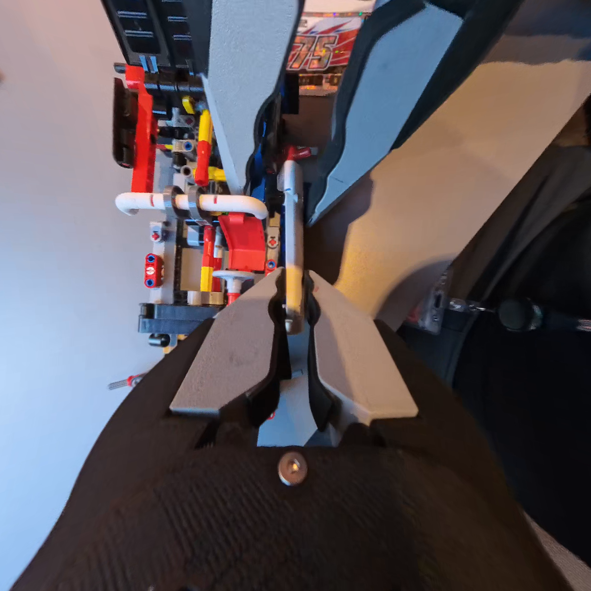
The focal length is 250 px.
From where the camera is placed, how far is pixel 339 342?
0.085 metres

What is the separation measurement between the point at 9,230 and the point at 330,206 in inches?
9.38

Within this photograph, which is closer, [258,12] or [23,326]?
[258,12]

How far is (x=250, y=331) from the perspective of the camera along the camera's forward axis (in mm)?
89

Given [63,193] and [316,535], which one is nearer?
[316,535]

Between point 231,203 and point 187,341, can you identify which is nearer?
point 187,341

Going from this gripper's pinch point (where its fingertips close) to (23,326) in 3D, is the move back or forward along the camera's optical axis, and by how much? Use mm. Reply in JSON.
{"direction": "forward", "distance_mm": 33}

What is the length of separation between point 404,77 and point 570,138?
273 millimetres

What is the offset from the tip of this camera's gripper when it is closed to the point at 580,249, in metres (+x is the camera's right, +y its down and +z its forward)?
(0.226, -0.021, 0.045)

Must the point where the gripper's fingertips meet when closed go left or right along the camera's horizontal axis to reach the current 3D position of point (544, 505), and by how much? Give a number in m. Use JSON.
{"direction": "right", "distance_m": 0.195}

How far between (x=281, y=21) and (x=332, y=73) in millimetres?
142

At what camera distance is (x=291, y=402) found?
0.613 ft

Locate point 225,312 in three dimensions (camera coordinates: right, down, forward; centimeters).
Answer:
(-2.7, 0.7, 9.6)

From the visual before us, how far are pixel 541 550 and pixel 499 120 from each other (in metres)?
0.254

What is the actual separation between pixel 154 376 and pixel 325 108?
211 millimetres

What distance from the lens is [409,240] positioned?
18.8 centimetres

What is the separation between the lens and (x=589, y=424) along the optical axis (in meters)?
0.166

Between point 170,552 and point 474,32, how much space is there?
0.486ft

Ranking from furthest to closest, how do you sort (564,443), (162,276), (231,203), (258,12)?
(564,443) → (162,276) → (231,203) → (258,12)

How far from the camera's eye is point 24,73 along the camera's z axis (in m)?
0.187

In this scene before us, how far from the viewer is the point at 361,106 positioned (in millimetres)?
94

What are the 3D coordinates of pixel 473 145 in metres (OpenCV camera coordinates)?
(0.135, -0.113, 0.188)

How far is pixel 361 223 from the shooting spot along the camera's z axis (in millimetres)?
188

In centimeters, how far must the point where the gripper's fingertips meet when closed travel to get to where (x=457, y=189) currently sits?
14.4

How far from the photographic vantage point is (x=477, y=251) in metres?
0.249

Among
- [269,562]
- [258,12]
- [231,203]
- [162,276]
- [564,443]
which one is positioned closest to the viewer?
[269,562]

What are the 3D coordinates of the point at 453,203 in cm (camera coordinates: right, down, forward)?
(12.0, -7.0, 18.8)
